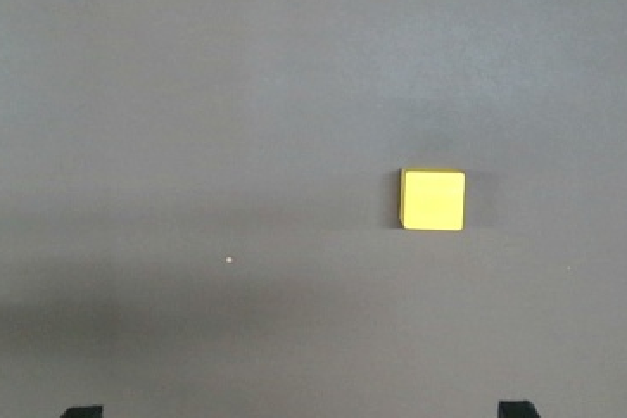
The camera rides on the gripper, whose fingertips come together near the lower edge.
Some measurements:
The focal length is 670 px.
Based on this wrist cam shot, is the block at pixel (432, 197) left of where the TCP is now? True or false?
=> False
